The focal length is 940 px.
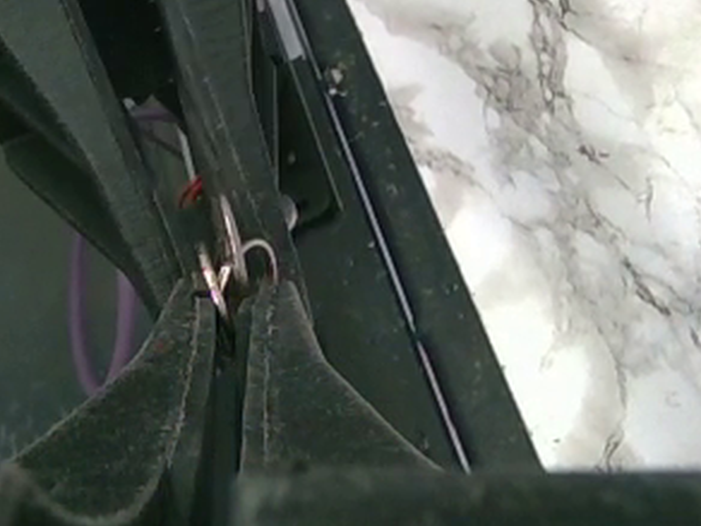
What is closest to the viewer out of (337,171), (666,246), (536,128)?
(666,246)

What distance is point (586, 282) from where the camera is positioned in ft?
1.354

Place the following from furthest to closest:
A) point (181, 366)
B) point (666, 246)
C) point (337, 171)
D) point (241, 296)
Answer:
1. point (337, 171)
2. point (666, 246)
3. point (241, 296)
4. point (181, 366)

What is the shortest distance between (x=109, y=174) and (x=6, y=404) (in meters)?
0.407

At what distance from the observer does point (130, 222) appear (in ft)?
0.506

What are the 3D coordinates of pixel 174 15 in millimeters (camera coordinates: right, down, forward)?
(-30, -42, 155)

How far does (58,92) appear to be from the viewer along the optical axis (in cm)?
15.1

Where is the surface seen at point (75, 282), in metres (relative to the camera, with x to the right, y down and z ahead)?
(-0.156, 0.011, 0.527)

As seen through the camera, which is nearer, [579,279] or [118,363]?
[579,279]

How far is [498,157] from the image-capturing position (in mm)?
455

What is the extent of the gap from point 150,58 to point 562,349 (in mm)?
258

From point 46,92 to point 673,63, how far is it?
0.353 metres

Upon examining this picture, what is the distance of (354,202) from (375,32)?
0.345ft

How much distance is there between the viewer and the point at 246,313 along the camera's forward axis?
0.128 meters

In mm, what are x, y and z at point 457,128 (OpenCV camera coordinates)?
(53, -67, 471)

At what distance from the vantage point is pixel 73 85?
5.96 inches

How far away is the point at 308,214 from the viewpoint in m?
0.483

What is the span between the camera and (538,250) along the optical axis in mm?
427

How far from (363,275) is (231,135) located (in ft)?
1.008

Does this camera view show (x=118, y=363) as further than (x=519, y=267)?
Yes

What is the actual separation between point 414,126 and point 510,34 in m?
0.068

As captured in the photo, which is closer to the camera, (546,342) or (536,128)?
(546,342)

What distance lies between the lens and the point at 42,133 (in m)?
0.180
